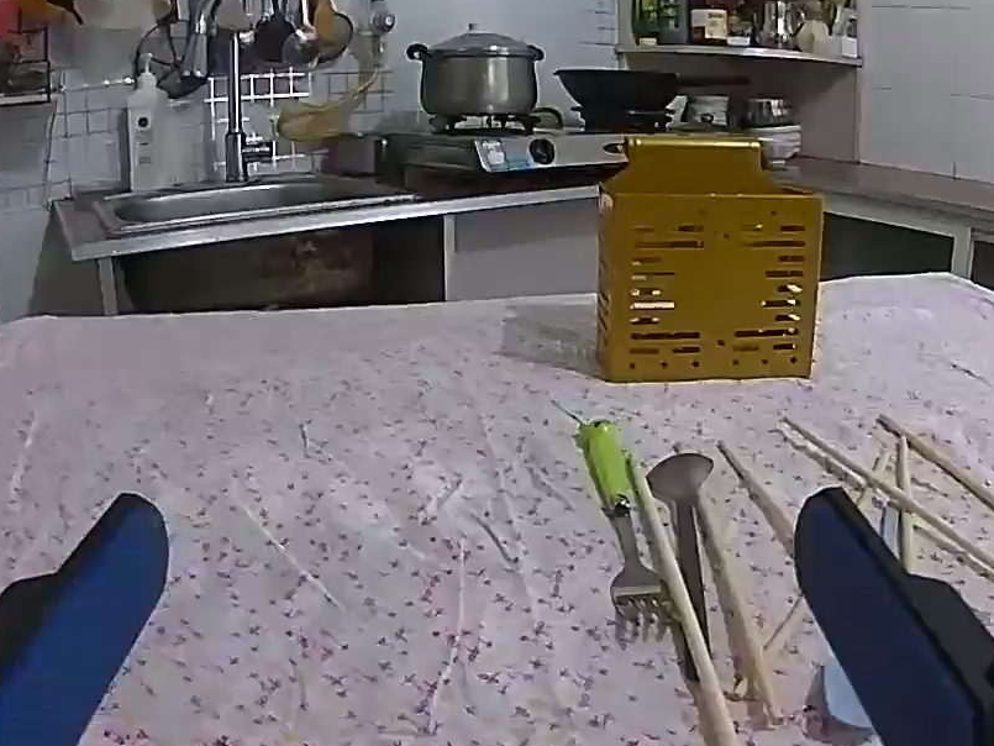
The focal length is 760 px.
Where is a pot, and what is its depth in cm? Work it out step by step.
Location: (473, 77)
Edges: (421, 76), (536, 70)
Apparent span = sqrt((536 - 421)^2 + (76 - 70)^2) = 115 px
True span: about 23.9 cm
Distance from the camera = focal length * true span / apparent span = 760 * 23.9 / 115 = 157.9 cm
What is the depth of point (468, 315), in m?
0.670
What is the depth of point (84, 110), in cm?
143.4
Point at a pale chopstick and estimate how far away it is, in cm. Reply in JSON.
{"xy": [720, 734], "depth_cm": 20.6}
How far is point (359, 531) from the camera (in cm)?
33.8
